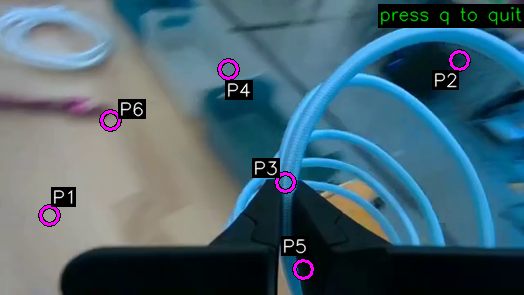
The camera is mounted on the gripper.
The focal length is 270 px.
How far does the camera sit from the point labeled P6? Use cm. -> 39.4 centimeters.
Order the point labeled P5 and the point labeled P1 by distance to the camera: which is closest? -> The point labeled P5.
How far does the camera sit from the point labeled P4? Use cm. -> 54.1 centimeters.
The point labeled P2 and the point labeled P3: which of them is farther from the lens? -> The point labeled P2.
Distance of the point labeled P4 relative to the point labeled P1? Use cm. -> 37.8 centimeters.
